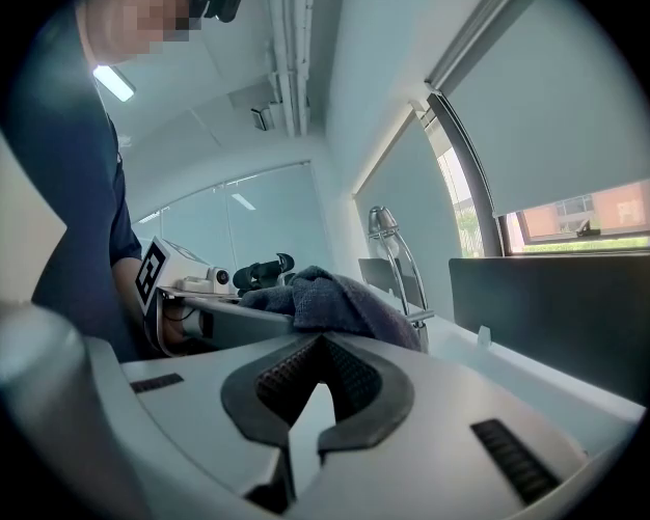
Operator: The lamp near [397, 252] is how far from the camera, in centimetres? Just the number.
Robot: 33
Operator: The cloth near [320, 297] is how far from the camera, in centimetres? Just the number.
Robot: 10
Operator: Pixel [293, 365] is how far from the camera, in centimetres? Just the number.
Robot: 7
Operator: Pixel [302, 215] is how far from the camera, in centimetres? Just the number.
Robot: 187
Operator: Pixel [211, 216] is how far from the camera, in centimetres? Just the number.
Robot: 179
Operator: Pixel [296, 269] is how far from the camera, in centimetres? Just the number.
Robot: 185
